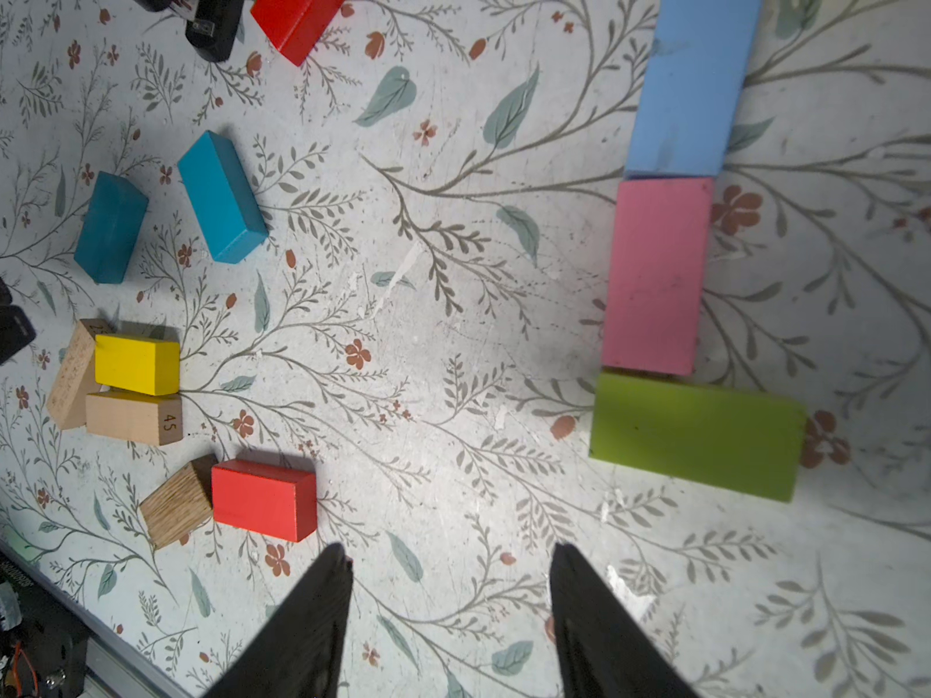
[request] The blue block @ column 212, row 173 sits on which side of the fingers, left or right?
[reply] My answer: left.
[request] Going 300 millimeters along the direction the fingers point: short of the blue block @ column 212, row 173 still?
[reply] No
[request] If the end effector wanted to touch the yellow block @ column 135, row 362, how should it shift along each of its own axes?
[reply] Move the gripper 19.5 centimeters left, 2.8 centimeters down and 14.3 centimeters forward.
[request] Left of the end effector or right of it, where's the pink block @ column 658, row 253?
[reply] The pink block @ column 658, row 253? right.
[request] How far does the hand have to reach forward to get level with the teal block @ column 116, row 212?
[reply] Close to 18.4 centimeters.
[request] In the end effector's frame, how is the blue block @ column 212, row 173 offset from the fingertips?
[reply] In the end effector's frame, the offset from the fingertips to the blue block @ column 212, row 173 is 13.0 centimeters left, 7.0 centimeters up and 16.0 centimeters forward.
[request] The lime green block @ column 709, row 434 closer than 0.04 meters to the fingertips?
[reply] No
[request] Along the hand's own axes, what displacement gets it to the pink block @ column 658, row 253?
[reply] In the gripper's own frame, the offset from the fingertips to the pink block @ column 658, row 253 is 6.8 centimeters right, 5.4 centimeters up and 6.8 centimeters forward.
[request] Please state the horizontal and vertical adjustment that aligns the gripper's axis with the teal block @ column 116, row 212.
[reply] To center the teal block @ column 116, row 212 on the tool axis, the gripper moves 21.0 centimeters left and 4.7 centimeters up.
